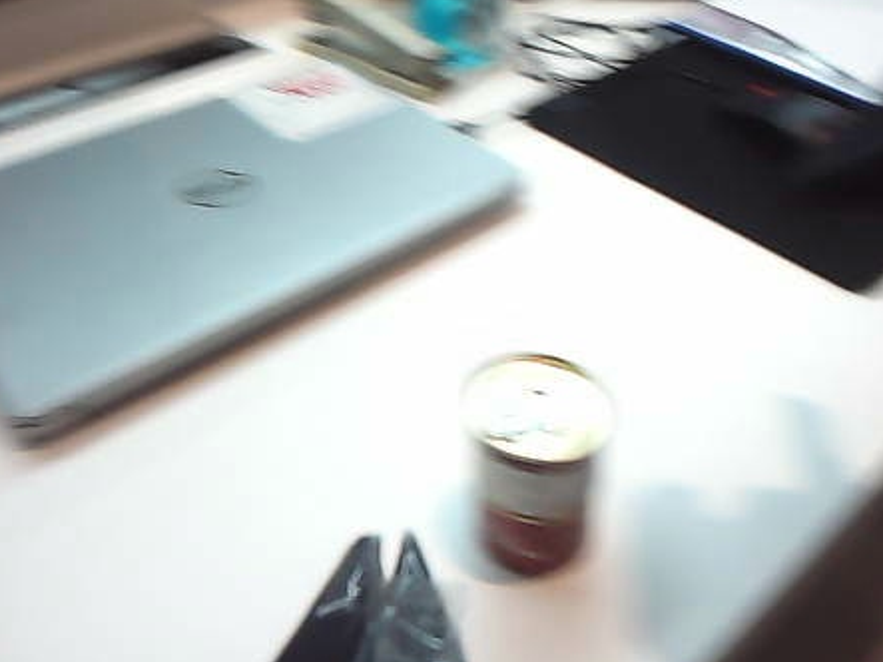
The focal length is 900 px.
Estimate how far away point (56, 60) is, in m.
0.735
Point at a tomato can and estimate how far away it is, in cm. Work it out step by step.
Position in the image: (535, 411)
Opposite edges: (538, 353), (538, 571)
Size in pixels = 571 - 353 = 218 px
Real size ≈ 8.6 cm
Depth = focal length * real size / size in pixels = 900 * 8.6 / 218 = 35.5 cm
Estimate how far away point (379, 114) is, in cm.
63.1
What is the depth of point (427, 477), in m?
0.407
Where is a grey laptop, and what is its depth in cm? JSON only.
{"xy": [92, 266], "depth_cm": 49.1}
